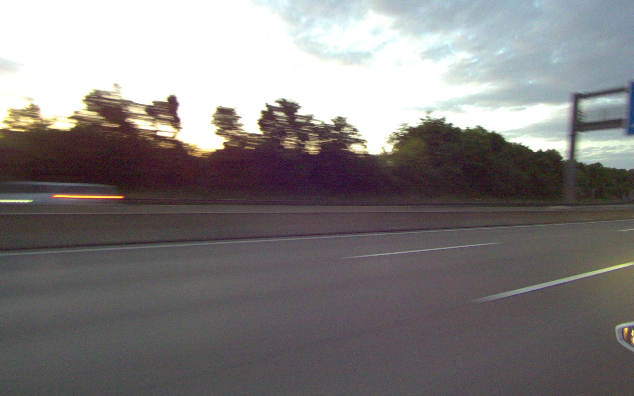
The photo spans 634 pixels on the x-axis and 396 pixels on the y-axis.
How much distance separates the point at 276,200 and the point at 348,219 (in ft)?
69.5

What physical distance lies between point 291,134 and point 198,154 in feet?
36.4

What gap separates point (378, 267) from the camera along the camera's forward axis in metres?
6.89

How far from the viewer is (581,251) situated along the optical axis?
382 inches

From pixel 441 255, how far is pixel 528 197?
75638mm

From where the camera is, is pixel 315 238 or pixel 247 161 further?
pixel 247 161

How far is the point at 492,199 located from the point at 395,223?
53.2 m

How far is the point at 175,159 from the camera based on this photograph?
33.8m

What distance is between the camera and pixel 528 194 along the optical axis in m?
73.1

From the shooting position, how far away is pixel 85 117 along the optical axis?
3148 centimetres

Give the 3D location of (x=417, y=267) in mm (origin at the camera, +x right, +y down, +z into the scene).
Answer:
(2089, 1385, 6940)

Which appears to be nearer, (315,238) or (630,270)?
(630,270)

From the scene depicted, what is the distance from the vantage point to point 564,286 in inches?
228

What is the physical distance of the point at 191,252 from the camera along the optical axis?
26.0 ft

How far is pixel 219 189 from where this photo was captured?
35.5 meters

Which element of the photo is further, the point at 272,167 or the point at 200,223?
the point at 272,167

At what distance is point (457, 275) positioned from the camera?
6.46 meters

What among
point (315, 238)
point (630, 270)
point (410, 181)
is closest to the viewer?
point (630, 270)

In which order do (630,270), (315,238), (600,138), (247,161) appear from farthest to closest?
(247,161) → (600,138) → (315,238) → (630,270)

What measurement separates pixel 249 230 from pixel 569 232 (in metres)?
14.9

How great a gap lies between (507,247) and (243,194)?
29.2 meters

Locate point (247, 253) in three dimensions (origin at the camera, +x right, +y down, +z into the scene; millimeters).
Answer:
(-1771, 1263, 8024)

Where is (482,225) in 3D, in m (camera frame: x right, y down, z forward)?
(9.06, 1.34, 18.05)
